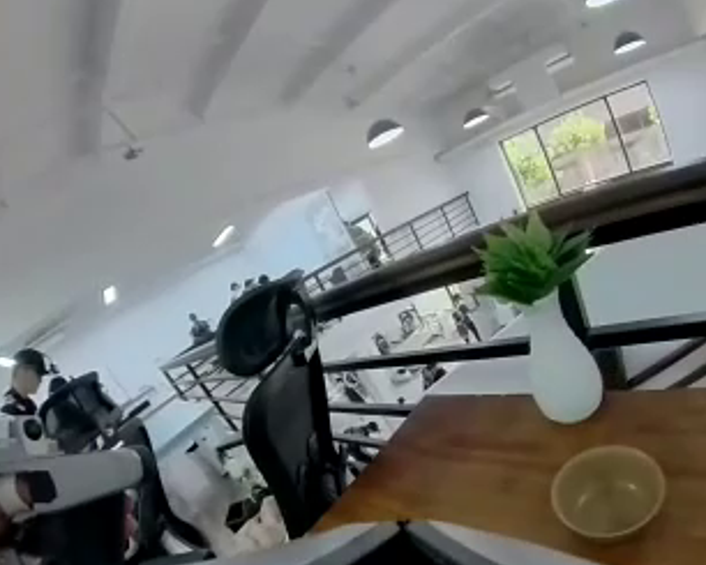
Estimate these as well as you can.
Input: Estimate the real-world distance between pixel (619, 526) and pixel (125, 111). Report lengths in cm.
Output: Approx. 510.7 cm
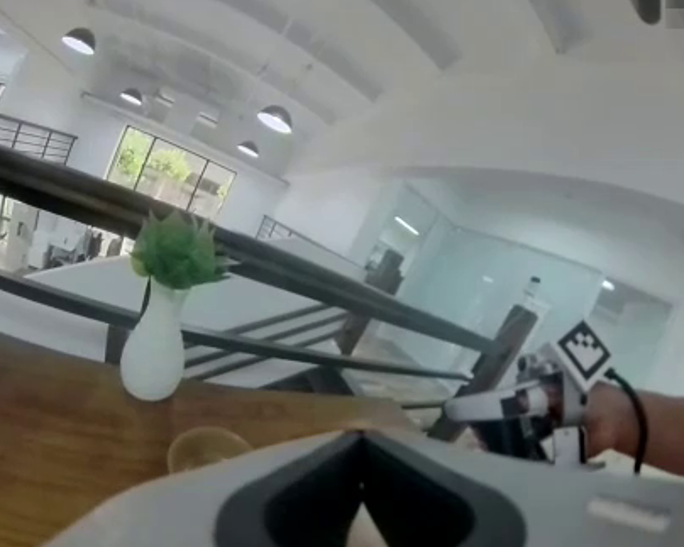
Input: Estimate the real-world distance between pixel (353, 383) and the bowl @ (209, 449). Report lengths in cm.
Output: Approx. 220.9 cm
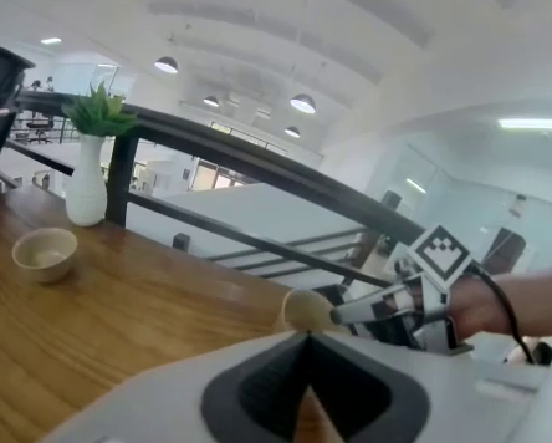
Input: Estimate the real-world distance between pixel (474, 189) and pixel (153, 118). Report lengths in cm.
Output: Approx. 444.8 cm
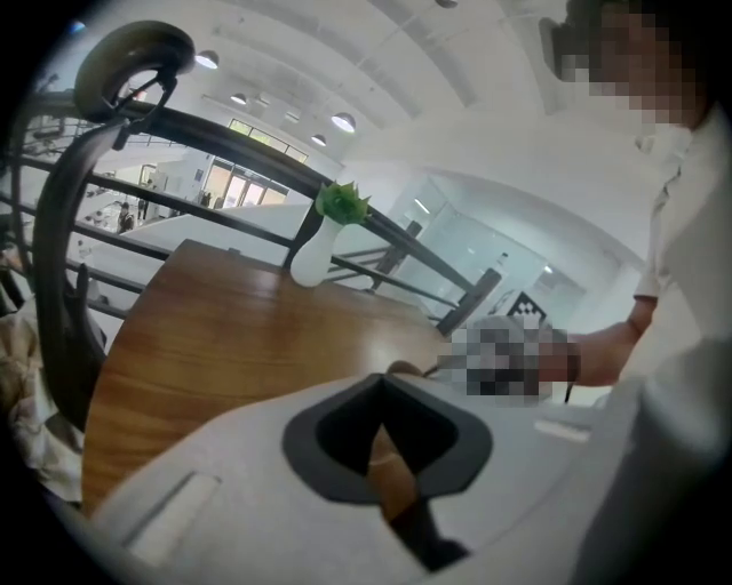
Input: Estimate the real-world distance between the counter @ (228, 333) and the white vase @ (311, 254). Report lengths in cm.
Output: Approx. 28.4 cm
